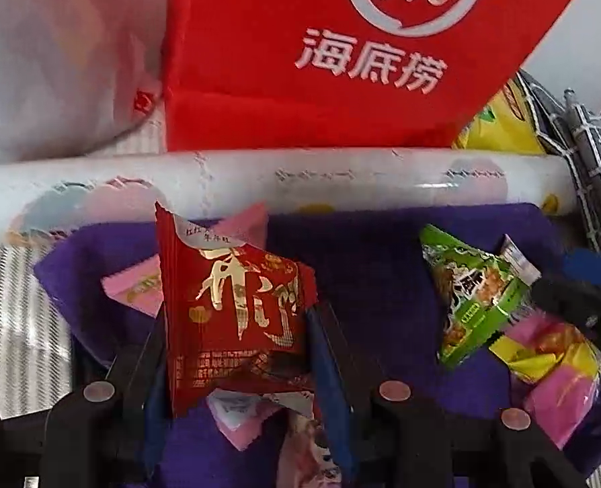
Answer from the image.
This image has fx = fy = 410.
measured depth of the point at <177, 464>:
0.160m
viewer distance to the point at <235, 129>:
0.245m
sensor-to-point at <307, 476> distance:
0.162m
far object the point at <466, 276> vs the point at <91, 189>:
the point at <466, 276>
camera proximity the point at <408, 140> vs the point at <232, 48>:
the point at <232, 48>
